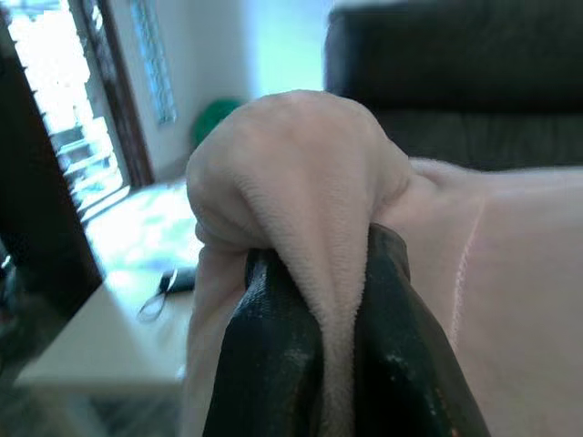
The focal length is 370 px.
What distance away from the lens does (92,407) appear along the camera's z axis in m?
0.806

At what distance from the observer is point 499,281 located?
3.80 inches

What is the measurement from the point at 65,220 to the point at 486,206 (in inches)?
37.16

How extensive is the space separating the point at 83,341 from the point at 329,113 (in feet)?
2.834

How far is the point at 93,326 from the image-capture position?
2.597 feet

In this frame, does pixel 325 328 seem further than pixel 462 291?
No

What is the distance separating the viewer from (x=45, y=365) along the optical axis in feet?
2.402

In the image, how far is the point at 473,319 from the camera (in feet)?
0.291

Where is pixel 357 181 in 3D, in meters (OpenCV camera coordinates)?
(0.013, -0.006, 0.072)

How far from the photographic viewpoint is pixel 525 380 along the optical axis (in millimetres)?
78

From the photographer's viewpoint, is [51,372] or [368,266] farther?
[51,372]

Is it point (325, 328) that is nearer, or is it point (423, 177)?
point (325, 328)

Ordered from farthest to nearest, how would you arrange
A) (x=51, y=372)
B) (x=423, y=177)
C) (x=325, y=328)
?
(x=51, y=372) > (x=423, y=177) > (x=325, y=328)

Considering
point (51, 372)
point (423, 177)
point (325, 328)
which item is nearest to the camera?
point (325, 328)

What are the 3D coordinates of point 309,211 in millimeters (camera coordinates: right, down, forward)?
(3, 0, 65)

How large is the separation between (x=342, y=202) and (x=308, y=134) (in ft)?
0.056

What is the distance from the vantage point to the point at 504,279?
0.097 meters

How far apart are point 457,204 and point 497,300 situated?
32mm

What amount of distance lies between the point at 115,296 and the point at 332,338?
0.941 meters

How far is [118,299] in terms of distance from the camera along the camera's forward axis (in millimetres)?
863

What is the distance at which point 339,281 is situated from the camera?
0.198 ft

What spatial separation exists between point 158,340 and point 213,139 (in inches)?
29.98

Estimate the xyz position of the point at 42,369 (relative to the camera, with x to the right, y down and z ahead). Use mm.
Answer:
(-499, 311, 727)
